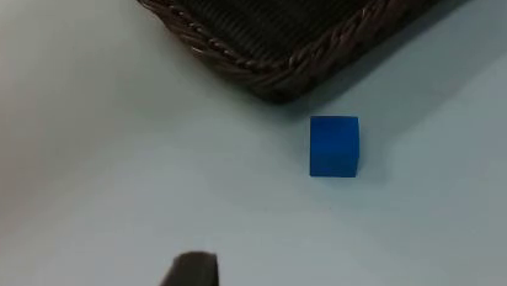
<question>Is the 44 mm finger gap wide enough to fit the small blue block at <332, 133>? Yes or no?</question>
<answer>yes</answer>
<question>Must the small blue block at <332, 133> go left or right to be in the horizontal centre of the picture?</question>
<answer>left</answer>
